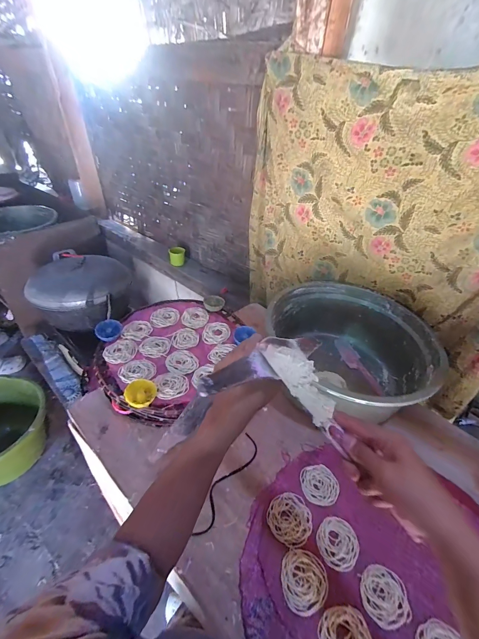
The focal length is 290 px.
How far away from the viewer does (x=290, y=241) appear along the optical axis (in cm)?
89.7

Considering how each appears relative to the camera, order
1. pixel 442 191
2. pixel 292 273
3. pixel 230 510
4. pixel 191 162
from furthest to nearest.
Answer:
pixel 191 162 > pixel 292 273 > pixel 442 191 > pixel 230 510

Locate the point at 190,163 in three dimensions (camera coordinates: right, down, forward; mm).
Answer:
(-206, -649, 1208)

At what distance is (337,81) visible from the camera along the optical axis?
0.643 m

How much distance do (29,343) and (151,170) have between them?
3.575ft

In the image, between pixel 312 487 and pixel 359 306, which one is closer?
pixel 312 487

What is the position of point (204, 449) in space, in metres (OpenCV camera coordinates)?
(-0.046, 0.174, 0.387)

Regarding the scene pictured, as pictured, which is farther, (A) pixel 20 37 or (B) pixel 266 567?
(A) pixel 20 37

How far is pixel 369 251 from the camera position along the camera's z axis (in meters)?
0.779

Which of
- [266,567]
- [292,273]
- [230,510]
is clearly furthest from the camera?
[292,273]

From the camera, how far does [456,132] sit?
0.546 m

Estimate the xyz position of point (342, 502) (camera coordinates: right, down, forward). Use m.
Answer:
(0.201, 0.356, 0.565)

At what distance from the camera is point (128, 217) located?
6.005 feet

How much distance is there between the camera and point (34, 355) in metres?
1.433

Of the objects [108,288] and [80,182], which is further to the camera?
[80,182]

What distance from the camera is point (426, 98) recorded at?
0.563m

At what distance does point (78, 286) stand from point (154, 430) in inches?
37.44

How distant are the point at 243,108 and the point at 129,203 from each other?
1010 mm

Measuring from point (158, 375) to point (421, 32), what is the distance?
0.888m

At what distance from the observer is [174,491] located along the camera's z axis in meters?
0.381

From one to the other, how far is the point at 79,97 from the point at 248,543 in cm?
200.0

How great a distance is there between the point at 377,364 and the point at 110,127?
1.707 meters

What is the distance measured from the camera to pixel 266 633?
0.417 meters
